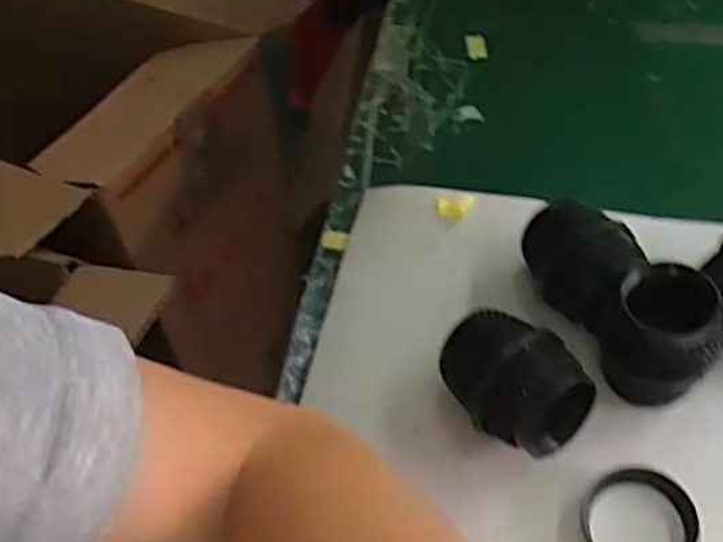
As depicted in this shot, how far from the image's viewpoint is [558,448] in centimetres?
32.2

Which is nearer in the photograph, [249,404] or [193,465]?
[193,465]

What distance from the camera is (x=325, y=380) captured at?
0.370 metres

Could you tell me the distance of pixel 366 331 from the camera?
1.257 feet

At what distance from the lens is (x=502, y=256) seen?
1.289ft

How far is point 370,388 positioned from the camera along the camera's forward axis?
0.364 metres

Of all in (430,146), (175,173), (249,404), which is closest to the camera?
(249,404)

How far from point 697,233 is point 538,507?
17.3cm

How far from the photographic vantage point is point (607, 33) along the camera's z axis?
19.85 inches

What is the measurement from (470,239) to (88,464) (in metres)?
0.231

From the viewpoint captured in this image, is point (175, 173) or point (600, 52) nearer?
point (600, 52)

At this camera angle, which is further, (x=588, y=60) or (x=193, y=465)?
(x=588, y=60)

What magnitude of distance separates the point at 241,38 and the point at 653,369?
689 millimetres

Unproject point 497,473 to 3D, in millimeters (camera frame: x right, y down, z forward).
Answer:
(57, 84, 328)

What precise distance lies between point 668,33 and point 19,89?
927 mm

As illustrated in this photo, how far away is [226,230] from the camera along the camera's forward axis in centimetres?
85.6

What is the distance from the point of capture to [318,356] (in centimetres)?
37.8

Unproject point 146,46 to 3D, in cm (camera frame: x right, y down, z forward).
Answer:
(-25.9, -27.3, 100.9)

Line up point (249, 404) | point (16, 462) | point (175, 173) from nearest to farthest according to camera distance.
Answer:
point (16, 462), point (249, 404), point (175, 173)

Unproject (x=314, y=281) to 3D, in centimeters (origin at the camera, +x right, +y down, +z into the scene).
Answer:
(-2.3, 0.5, 40.1)

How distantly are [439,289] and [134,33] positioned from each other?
75.0cm

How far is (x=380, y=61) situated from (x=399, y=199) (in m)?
0.127

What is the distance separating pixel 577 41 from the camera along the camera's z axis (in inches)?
19.97
